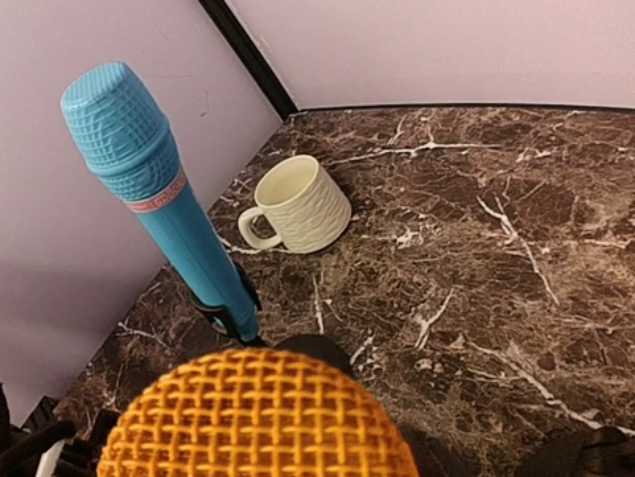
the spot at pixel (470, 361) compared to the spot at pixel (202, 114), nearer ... the spot at pixel (470, 361)
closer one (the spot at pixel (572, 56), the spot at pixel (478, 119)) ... the spot at pixel (572, 56)
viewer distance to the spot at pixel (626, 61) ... 42.9cm
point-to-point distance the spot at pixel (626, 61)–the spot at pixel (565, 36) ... 8.2cm
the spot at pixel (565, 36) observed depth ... 46.0cm
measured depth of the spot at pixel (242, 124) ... 85.9cm
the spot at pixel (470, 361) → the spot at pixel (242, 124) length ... 65.1cm
